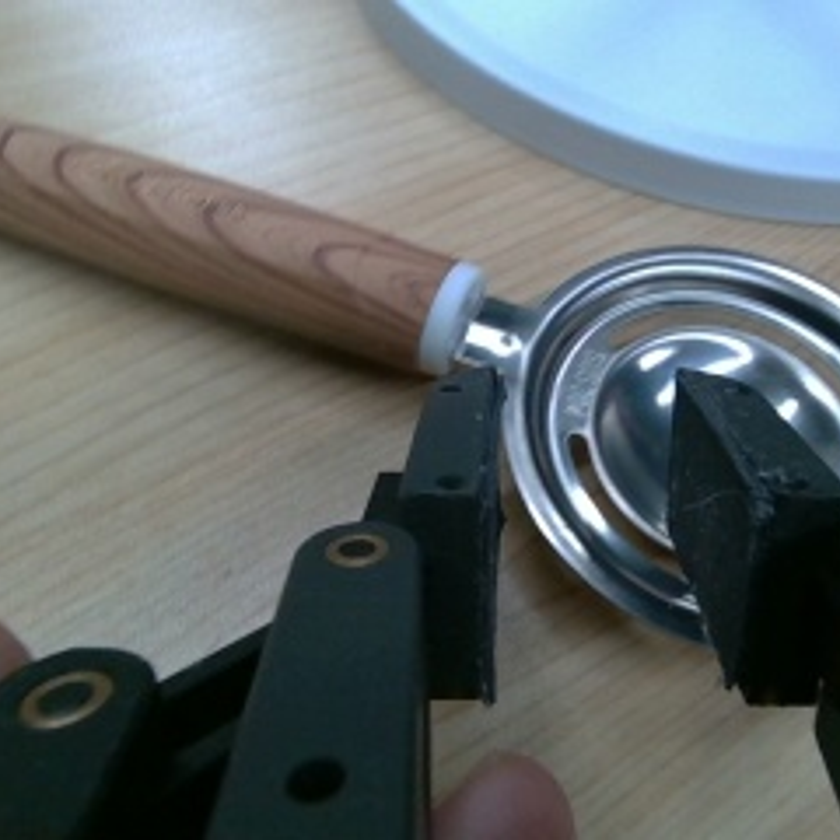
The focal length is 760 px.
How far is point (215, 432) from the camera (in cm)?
12.0
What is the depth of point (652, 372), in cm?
11.6
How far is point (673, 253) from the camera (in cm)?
12.6
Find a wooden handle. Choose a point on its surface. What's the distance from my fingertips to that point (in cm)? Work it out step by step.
Where the fingertips would meet: at (579, 433), depth: about 11.2 cm
Wooden handle: at (138, 218), depth: about 12.0 cm
Forward = object depth - fingertip depth = 12.0 - 11.2 = 0.8 cm
Right of the fingertips: about -6.9 cm
Down from the fingertips: about -3.4 cm
Distance = sqrt(forward^2 + right^2 + down^2) = sqrt(0.8^2 + (-6.9)^2 + (-3.4)^2) = 7.7 cm
